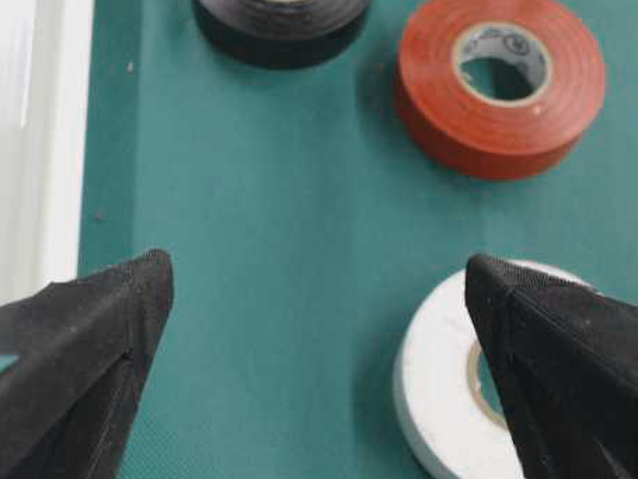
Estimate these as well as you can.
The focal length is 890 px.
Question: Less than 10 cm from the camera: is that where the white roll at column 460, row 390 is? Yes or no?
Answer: No.

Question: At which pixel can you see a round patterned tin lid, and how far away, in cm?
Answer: Not visible.

